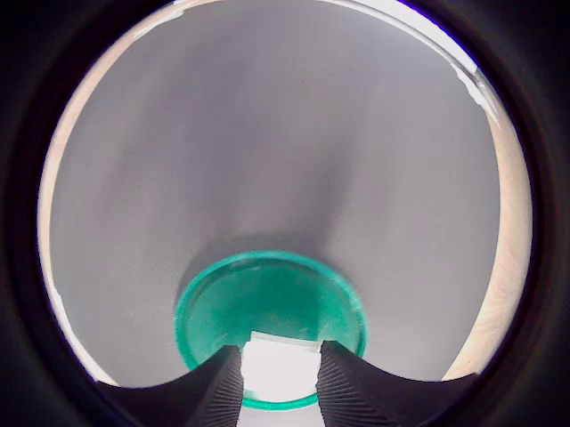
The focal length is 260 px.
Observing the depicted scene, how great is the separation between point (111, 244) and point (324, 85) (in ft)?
0.446

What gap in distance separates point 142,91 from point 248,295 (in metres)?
0.135

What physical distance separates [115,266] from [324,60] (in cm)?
15.8

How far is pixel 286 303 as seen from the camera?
0.311 ft

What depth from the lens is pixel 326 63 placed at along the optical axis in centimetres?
10.6

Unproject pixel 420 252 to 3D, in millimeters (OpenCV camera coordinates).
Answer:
(62, 15, 101)

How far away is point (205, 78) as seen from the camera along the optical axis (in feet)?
0.340

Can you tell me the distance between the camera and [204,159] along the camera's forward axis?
0.101 meters

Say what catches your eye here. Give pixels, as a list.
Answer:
- white terminal (280, 362)

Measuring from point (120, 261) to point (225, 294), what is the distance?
0.061 metres

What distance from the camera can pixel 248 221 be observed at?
3.92 inches

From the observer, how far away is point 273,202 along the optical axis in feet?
0.330

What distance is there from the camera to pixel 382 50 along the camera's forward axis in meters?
0.109

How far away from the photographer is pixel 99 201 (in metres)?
0.097

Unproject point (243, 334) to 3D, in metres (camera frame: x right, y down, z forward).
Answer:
(-0.018, 0.048, 0.093)
